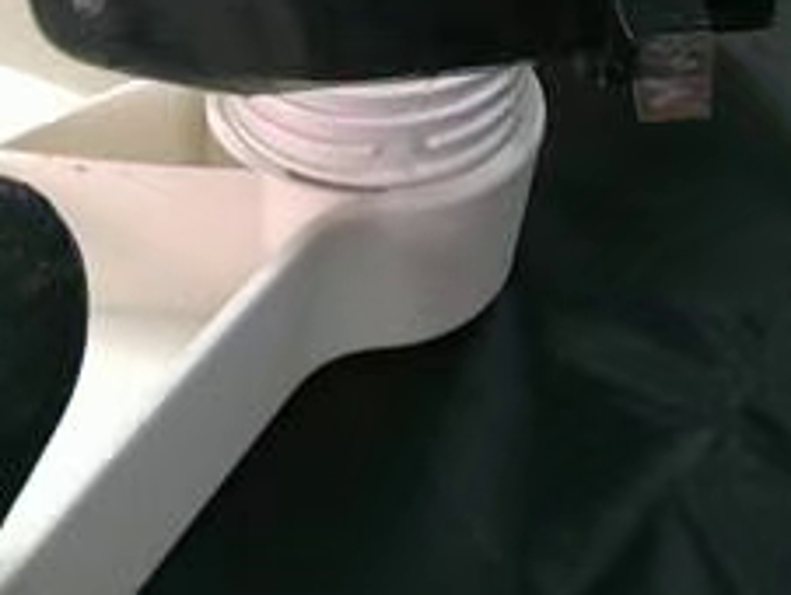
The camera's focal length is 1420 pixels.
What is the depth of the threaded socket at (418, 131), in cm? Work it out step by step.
Real size ≈ 4.7 cm
Opposite edges: (224, 150), (541, 120)
Apparent size = √((541 − 224)² + (150 − 120)²) = 318 px
Depth = focal length × real size / apparent size = 1420 × 4.7 / 318 = 21.0 cm
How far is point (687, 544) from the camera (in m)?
0.20
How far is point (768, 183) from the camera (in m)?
0.26
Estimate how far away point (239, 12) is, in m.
0.15
